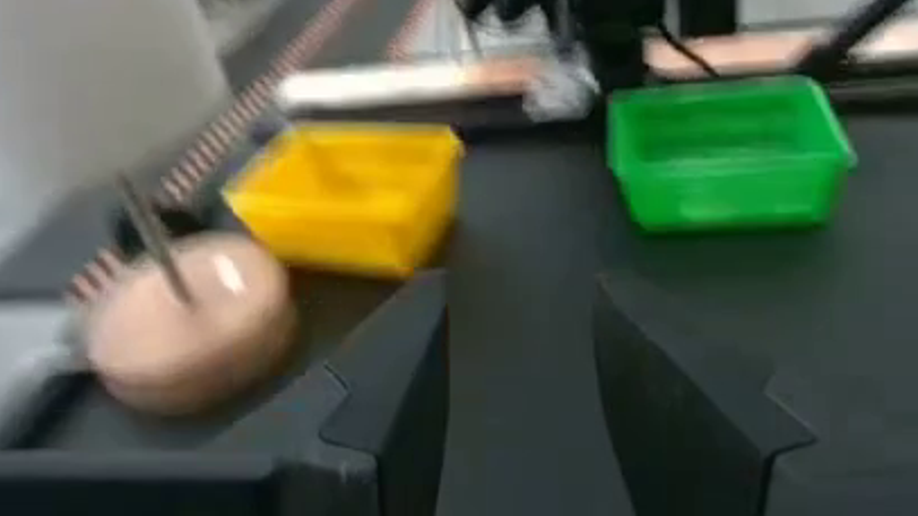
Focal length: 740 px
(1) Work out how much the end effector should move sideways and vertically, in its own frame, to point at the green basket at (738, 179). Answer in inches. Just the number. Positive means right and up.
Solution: (+7.3, -4.8)
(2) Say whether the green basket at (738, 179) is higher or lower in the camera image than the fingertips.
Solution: higher
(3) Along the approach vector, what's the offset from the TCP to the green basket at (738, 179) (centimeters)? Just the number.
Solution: 38.6
